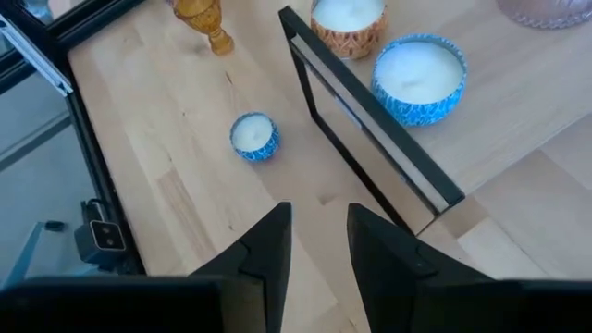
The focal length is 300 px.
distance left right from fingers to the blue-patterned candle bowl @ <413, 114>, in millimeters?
right by 68 millimeters

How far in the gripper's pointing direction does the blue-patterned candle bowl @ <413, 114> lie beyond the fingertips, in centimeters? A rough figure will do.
approximately 10 centimeters

